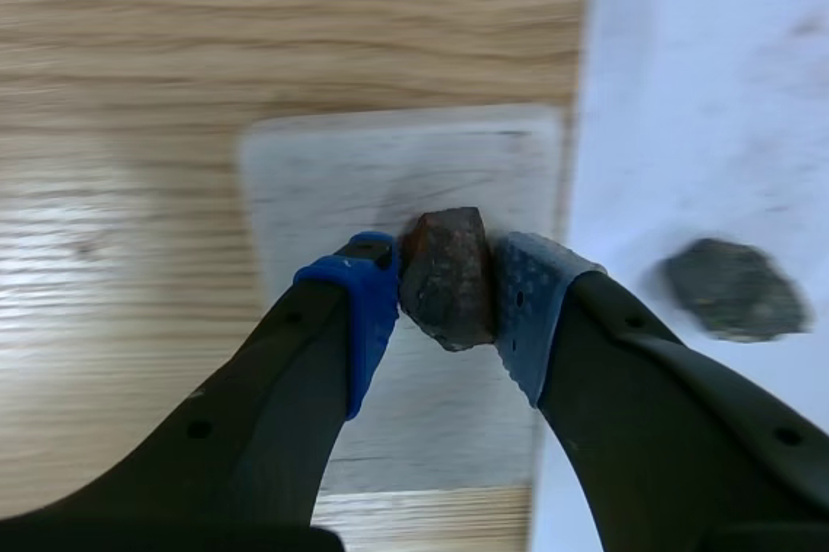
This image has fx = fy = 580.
### Width of the dark reddish-brown mineral seen at column 445, row 289 greater than 40 millimetres? Reply YES or NO.
NO

### What distance separates the white paper sheet seen at column 720, row 92 from the dark reddish-brown mineral seen at column 445, row 289? A rough figure will do.
70 millimetres

### How far back from the lens is the dark reddish-brown mineral seen at column 445, row 289? A rough figure will do.
131 millimetres

